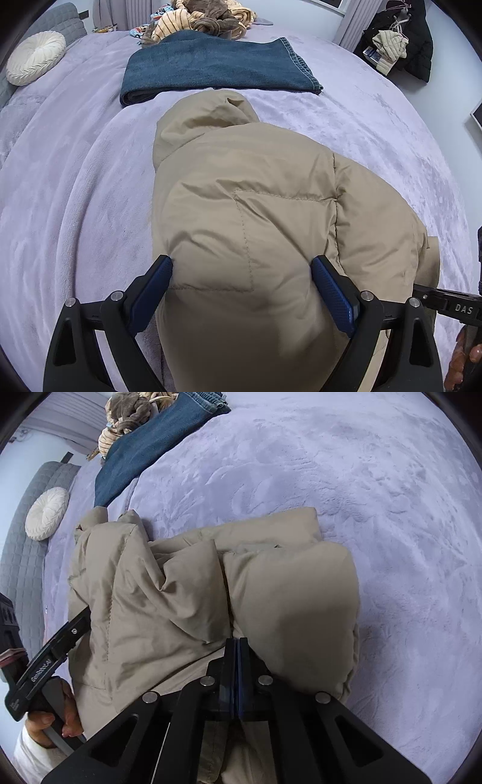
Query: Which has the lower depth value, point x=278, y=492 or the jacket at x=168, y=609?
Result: the jacket at x=168, y=609
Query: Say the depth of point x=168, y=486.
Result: approximately 24.5 cm
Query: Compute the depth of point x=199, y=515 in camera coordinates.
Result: approximately 20.6 cm
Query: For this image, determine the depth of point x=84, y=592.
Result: approximately 14.9 cm
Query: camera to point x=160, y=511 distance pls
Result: approximately 24.4 cm
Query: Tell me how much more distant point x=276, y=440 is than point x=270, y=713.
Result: approximately 9.7 cm
